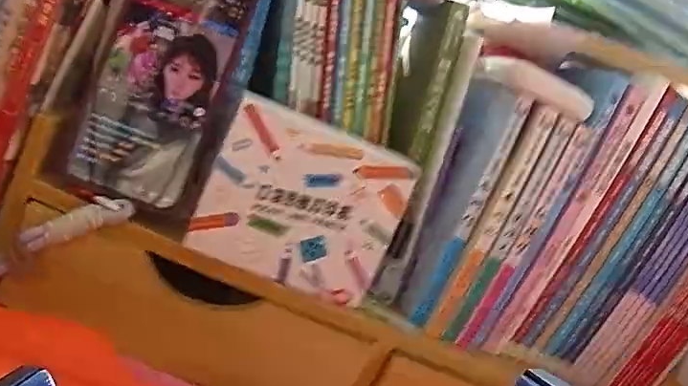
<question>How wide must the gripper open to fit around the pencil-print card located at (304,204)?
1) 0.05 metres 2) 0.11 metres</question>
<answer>2</answer>
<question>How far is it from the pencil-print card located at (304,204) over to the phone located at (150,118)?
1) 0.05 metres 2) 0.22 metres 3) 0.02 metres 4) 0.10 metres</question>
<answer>4</answer>
